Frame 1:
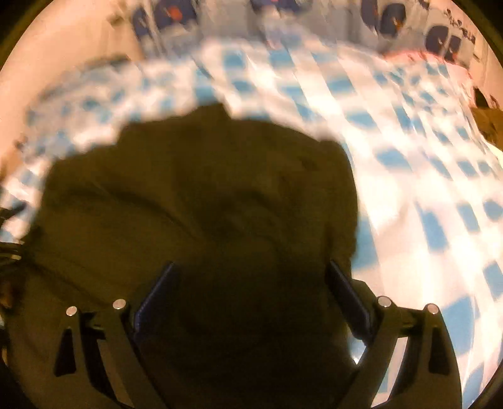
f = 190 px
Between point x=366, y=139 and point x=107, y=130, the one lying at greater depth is point x=107, y=130.
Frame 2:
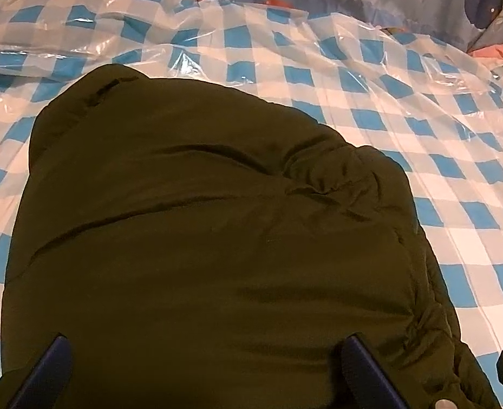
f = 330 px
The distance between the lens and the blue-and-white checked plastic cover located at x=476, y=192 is 450 mm.
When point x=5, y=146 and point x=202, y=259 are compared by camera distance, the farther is point x=5, y=146.
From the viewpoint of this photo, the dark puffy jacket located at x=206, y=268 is 131 mm away.
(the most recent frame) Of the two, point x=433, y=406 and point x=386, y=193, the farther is point x=386, y=193.
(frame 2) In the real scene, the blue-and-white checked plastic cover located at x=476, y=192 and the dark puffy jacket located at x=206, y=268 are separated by 502 mm, point to point.
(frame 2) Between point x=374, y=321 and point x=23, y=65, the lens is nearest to point x=374, y=321.
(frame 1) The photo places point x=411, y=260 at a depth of 127 mm.
